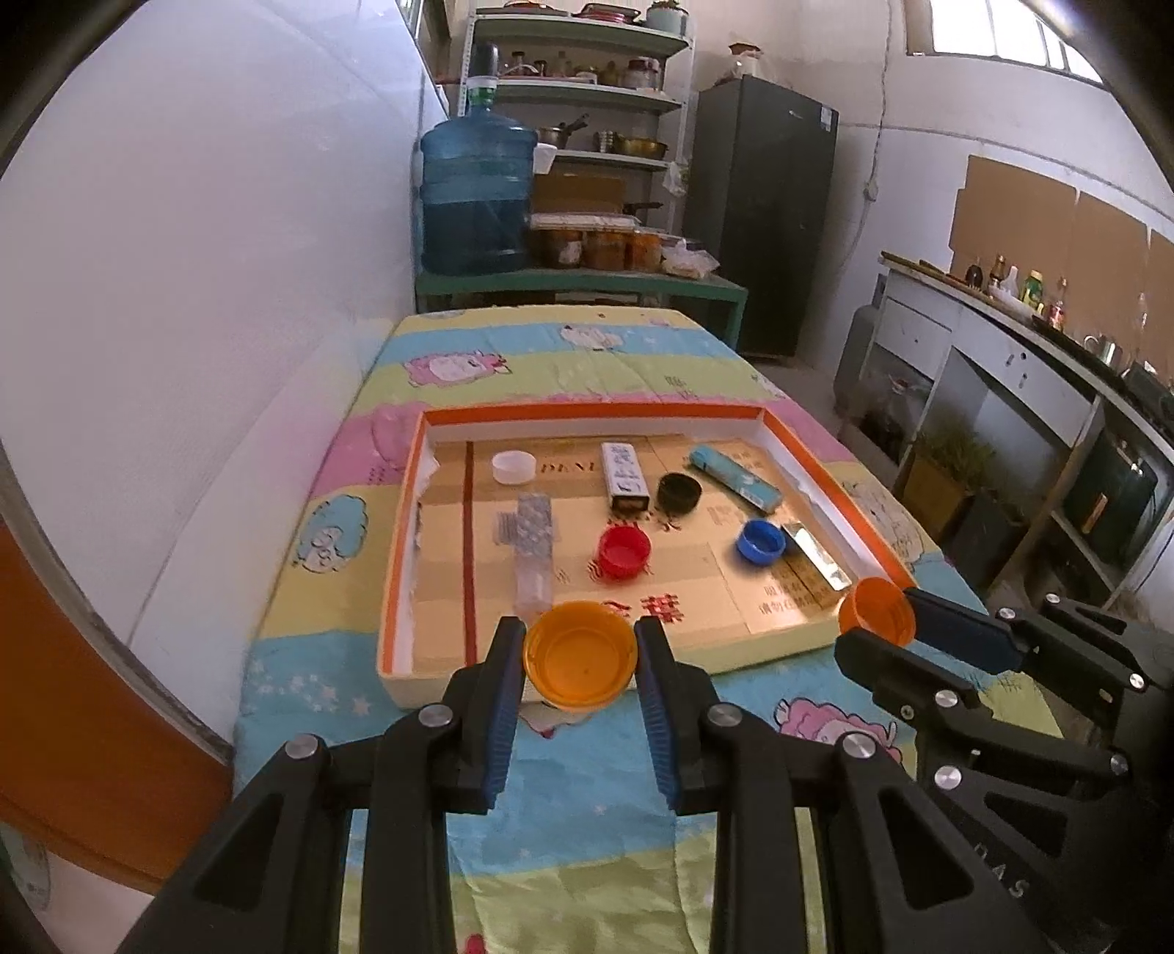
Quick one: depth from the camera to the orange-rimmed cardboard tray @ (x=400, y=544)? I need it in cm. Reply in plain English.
Measured from the camera, the orange-rimmed cardboard tray @ (x=400, y=544) is 23.1 centimetres away.
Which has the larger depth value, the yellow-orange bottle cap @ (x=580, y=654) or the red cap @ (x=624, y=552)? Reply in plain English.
Of the pair the yellow-orange bottle cap @ (x=580, y=654) and the red cap @ (x=624, y=552), the one farther out is the red cap.
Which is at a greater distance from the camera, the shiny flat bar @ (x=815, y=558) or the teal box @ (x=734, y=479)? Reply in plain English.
Comparing how far the shiny flat bar @ (x=815, y=558) and the teal box @ (x=734, y=479) are from the camera, the farther is the teal box.
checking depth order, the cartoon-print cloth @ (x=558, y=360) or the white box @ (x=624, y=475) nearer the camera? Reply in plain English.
Between the cartoon-print cloth @ (x=558, y=360) and the white box @ (x=624, y=475), the one more in the foreground is the white box.
